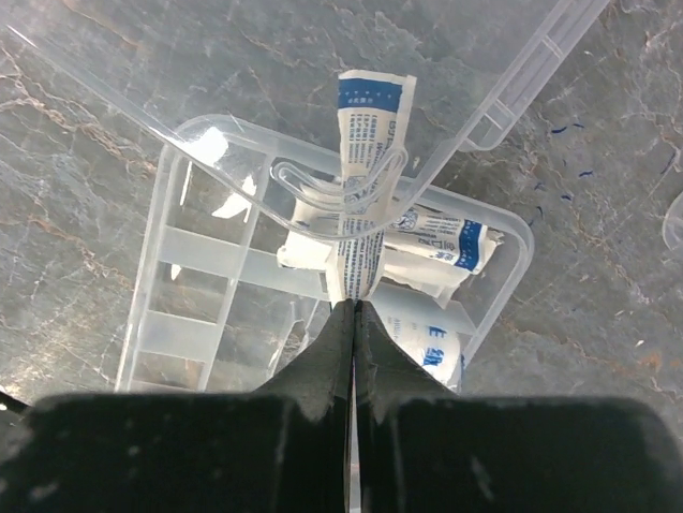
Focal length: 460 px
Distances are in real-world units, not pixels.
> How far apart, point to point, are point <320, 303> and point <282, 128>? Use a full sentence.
Point <320, 303> and point <282, 128> are 87mm apart.
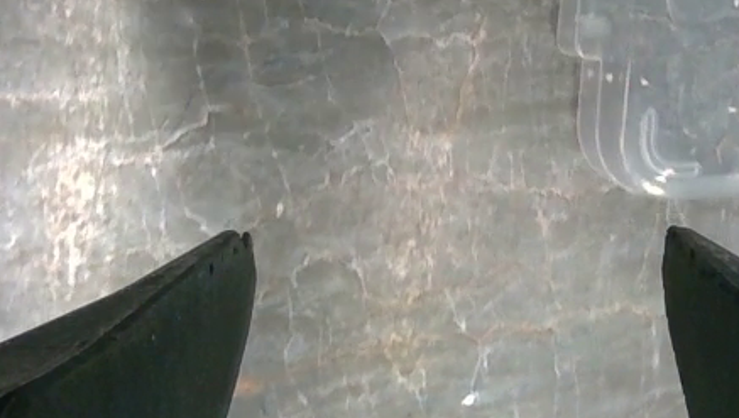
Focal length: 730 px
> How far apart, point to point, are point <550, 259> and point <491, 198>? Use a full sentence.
Point <550, 259> and point <491, 198> are 36mm apart.
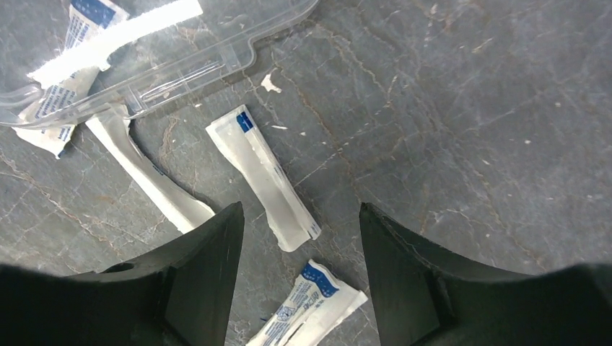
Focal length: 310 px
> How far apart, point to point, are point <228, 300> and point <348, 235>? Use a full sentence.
Point <228, 300> and point <348, 235> are 92mm apart.
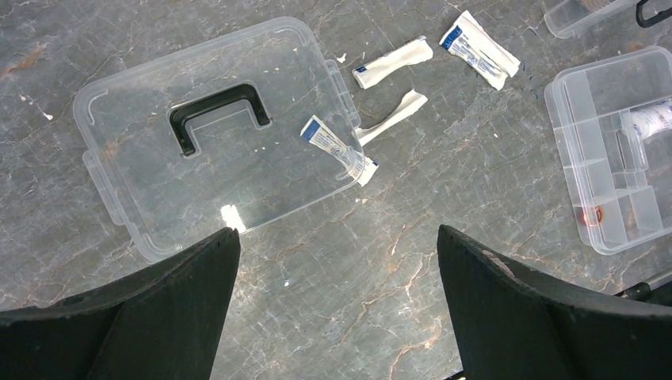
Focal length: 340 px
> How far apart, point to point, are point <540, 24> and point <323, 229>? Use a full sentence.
Point <540, 24> and point <323, 229> are 331mm apart.
